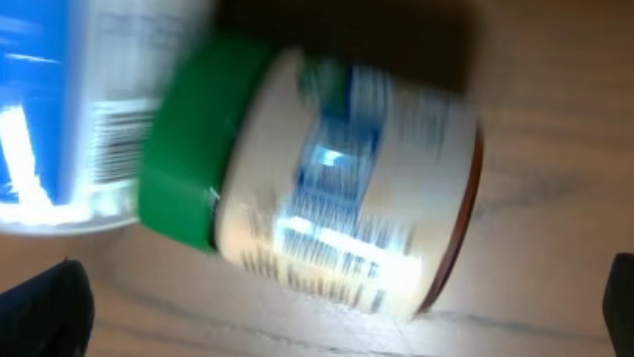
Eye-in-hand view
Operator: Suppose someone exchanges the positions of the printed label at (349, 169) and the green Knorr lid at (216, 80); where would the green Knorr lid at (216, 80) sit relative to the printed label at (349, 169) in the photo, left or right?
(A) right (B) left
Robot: A
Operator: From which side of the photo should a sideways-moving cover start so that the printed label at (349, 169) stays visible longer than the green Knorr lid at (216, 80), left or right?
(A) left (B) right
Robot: A
